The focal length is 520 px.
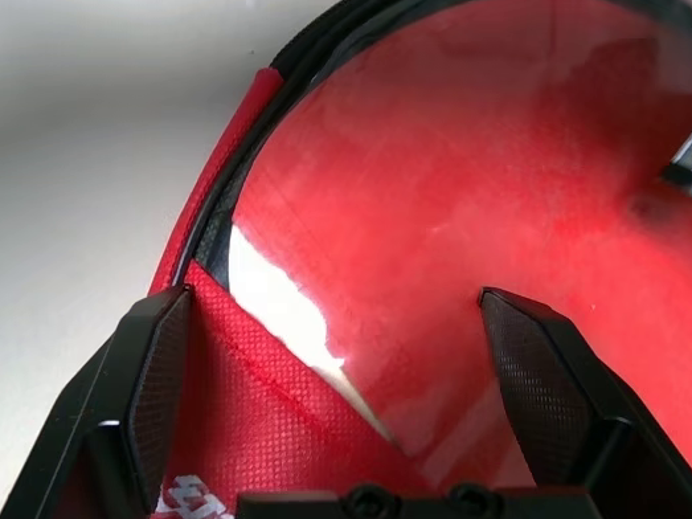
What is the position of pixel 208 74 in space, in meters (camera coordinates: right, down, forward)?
(-0.041, -0.054, 0.152)

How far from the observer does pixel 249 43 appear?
0.509 feet

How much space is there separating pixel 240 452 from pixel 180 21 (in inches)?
4.89

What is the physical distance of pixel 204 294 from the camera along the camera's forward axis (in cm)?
13.0

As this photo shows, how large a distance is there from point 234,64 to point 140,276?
0.223ft

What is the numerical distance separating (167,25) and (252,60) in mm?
27

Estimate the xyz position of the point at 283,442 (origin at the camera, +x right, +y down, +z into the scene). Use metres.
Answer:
(-0.016, 0.047, 0.131)

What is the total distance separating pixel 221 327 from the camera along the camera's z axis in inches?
5.10

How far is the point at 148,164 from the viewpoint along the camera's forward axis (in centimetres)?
14.7

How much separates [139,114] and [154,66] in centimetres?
1.5

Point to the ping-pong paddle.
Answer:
(531, 179)

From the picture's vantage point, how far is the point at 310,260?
137 mm

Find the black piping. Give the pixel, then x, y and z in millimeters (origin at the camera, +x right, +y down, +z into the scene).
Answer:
(303, 52), at (-12, -59, 150)

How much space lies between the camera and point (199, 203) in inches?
5.39

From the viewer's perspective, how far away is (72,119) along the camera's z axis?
0.481ft

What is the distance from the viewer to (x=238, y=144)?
0.460 feet
